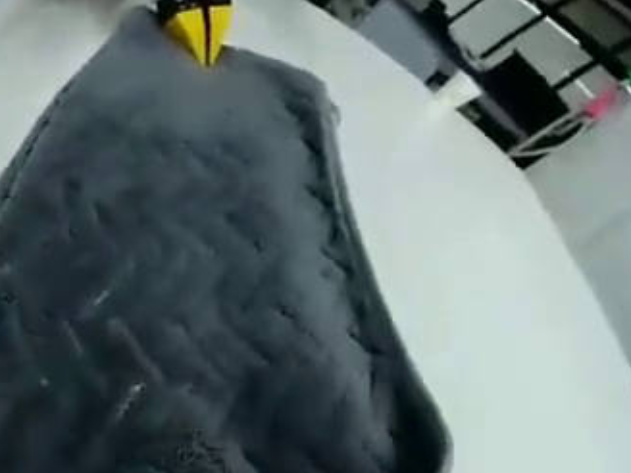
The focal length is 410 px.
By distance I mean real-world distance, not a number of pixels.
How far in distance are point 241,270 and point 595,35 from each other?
14.787ft

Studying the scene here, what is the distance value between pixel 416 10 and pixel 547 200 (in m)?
1.695

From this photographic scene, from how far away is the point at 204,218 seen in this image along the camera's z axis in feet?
0.561

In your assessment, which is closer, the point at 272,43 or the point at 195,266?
the point at 195,266

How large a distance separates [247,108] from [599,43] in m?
4.323

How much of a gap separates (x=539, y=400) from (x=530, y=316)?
131 millimetres

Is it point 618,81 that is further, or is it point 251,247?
point 618,81

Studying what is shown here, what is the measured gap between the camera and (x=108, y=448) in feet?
0.304

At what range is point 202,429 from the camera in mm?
113

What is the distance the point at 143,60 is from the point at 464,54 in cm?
307.1

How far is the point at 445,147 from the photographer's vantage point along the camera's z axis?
598 millimetres

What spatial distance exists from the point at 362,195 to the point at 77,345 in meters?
0.246

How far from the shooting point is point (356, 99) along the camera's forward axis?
18.25 inches

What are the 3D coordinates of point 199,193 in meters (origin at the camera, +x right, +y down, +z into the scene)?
(-0.053, -0.021, 0.179)

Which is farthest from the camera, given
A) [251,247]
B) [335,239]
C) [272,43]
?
[272,43]

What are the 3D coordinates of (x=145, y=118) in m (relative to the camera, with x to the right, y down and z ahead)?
(-0.087, -0.063, 0.188)

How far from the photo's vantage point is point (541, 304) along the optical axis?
0.458 meters

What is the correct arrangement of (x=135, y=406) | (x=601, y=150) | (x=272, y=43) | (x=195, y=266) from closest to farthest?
(x=135, y=406)
(x=195, y=266)
(x=272, y=43)
(x=601, y=150)

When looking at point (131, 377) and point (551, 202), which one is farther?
point (551, 202)

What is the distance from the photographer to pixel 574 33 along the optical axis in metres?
3.264

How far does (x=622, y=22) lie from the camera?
285.3cm

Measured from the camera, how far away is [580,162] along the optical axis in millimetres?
2313

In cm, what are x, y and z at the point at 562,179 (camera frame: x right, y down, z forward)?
(161.2, -46.8, 238.6)
